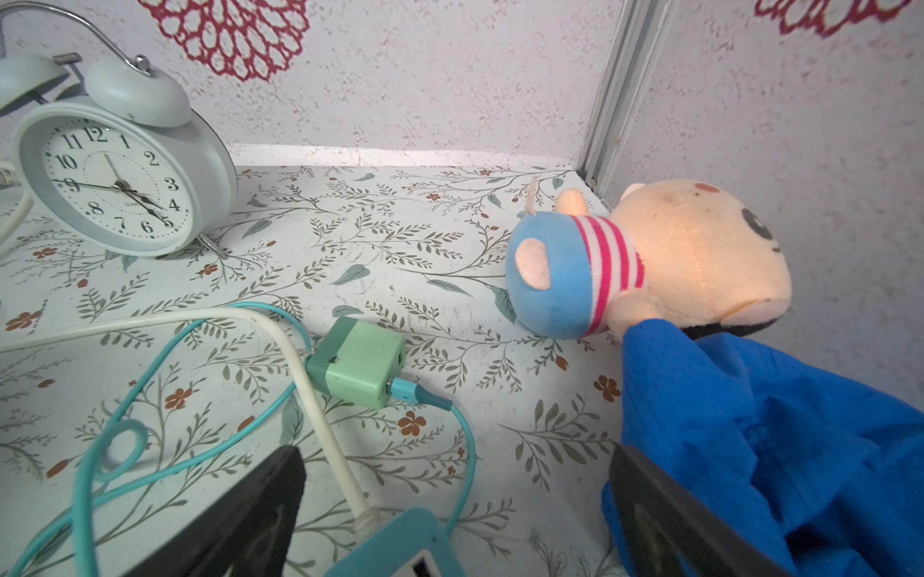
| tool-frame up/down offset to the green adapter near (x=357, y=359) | 33 mm down. |
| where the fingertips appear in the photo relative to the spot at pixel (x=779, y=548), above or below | Above. |
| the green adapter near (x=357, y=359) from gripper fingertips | 110 mm. |
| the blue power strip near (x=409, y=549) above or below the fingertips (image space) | Below. |
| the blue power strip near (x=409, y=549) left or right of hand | Left. |
